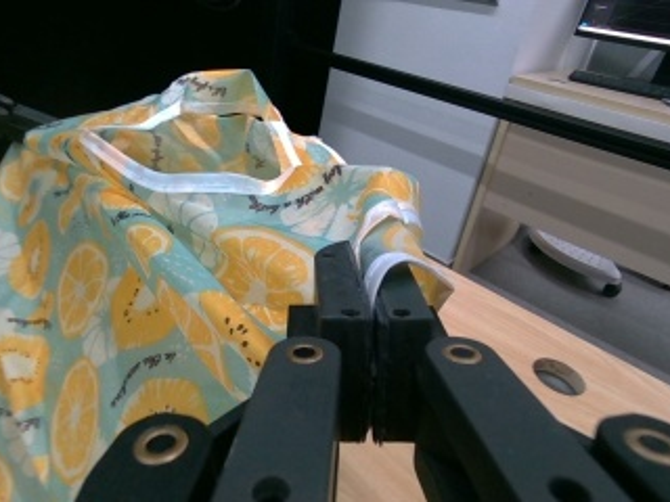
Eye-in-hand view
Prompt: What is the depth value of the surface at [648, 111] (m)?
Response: 1.17

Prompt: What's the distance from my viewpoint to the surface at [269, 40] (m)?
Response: 1.44

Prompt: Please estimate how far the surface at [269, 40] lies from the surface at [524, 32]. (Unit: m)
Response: 0.75

